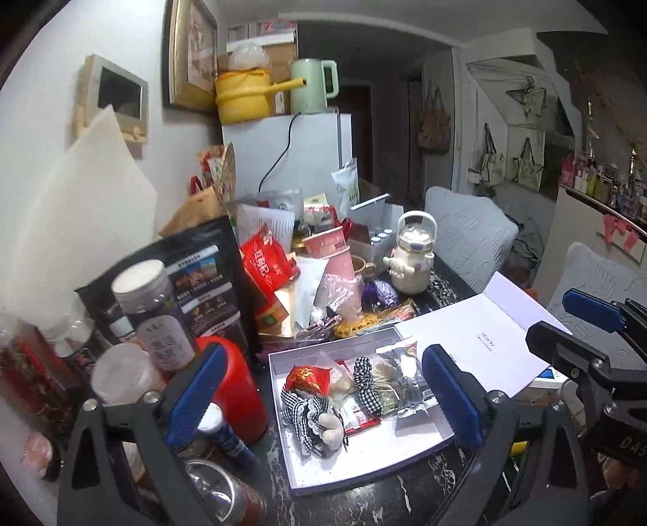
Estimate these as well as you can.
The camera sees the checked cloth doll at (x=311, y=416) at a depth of 280 millimetres.
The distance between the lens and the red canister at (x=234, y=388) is 241 millimetres.
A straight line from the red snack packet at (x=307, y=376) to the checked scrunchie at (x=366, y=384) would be 90 millimetres long.
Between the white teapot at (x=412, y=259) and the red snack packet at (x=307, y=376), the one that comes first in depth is the red snack packet.
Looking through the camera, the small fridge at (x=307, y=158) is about 894 millimetres away.
